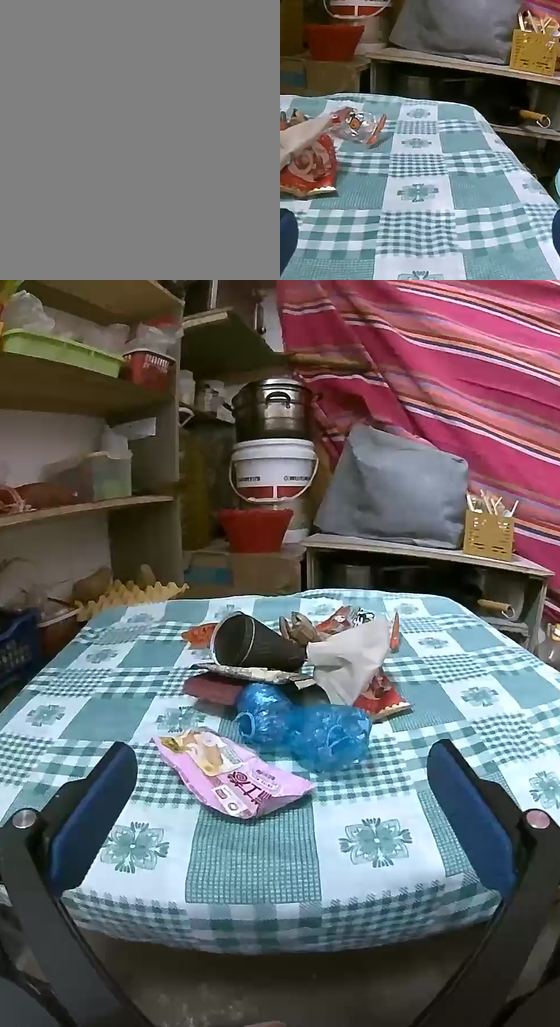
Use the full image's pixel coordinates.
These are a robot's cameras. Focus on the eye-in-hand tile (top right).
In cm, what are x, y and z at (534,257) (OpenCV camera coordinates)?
(10.8, 11.4, 26.6)

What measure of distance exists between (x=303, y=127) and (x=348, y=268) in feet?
0.613

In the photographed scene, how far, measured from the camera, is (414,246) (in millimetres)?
281

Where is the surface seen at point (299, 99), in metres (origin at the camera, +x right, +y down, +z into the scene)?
(-0.267, -0.087, 0.645)

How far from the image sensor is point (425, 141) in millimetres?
522

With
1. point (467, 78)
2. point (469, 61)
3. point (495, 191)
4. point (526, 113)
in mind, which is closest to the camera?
point (495, 191)

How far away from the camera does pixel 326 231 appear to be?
0.950 ft

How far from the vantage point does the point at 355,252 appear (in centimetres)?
26.5

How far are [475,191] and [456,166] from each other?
0.228 ft

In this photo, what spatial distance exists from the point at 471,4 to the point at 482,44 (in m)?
0.145

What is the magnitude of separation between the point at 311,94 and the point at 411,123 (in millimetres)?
537

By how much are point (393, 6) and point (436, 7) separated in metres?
0.289

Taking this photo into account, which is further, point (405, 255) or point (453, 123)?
point (453, 123)

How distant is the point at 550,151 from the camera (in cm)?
115.4

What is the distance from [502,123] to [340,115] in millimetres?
672

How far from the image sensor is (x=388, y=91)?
1161mm

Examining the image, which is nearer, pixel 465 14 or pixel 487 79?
pixel 465 14

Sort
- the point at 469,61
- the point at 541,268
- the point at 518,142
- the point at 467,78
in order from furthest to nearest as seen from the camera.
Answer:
the point at 518,142
the point at 467,78
the point at 469,61
the point at 541,268

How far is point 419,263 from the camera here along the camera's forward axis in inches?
10.21

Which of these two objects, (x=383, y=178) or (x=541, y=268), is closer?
(x=541, y=268)

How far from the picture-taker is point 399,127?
1.896 ft

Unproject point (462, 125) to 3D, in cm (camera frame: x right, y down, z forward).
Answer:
(8.3, -2.8, 59.7)

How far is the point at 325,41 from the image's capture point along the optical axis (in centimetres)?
99.0
